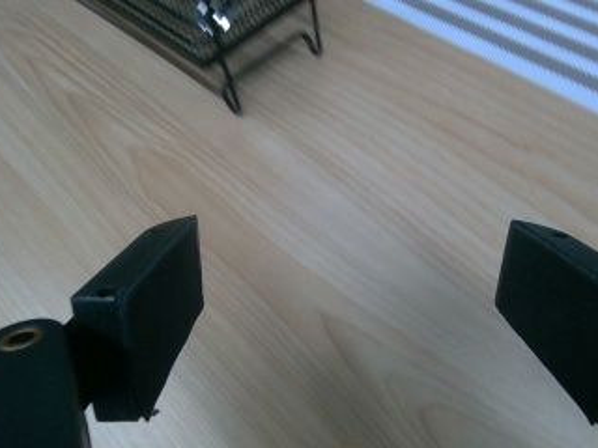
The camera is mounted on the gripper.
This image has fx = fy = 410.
what depth is point <255, 226> at
Reply in plain English.
The camera is separated from point <255, 226> by 180 mm.

what depth is point <419, 206> at
Reply in plain English.
The camera is separated from point <419, 206> by 182 mm.

what depth is point <387, 155> at
Reply in plain English.
The camera is separated from point <387, 155> by 196 mm.

what depth is point <122, 81> at
Reply in plain English.
The camera is separated from point <122, 81> by 232 mm.

what depth is point <195, 344> at
Reply in plain English.
The camera is separated from point <195, 344> by 156 mm.

what depth is point <86, 258> at
Reply in plain English.
The camera is separated from point <86, 258> by 177 mm.

